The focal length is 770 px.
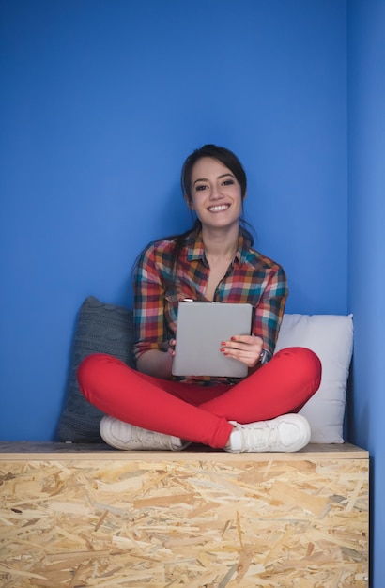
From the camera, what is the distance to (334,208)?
2.91 meters

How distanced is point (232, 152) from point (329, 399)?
93 cm

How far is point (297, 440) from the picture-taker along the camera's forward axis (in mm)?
2164

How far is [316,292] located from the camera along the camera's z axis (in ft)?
9.46

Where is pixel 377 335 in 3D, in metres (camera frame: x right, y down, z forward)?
(0.57, 0.13, 2.39)

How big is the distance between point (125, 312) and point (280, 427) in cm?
82

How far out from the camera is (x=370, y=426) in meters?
2.44

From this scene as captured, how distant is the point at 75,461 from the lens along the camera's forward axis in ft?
7.06

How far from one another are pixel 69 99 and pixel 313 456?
5.26 ft

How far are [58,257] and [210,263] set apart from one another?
0.58m

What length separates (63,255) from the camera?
2848 millimetres

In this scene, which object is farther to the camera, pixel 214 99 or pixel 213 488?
pixel 214 99

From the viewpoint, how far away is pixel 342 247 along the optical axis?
2.90 meters

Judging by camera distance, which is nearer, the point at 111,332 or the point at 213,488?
the point at 213,488

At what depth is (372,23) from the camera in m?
2.55

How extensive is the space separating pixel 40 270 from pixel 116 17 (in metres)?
1.01

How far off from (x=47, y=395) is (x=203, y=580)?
962 millimetres

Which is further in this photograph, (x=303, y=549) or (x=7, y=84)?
(x=7, y=84)

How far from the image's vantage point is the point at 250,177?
9.54 feet

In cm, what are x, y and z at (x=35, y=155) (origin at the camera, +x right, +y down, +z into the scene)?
(-59, -52, 288)

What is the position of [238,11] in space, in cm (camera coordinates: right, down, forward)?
(18, -109, 297)
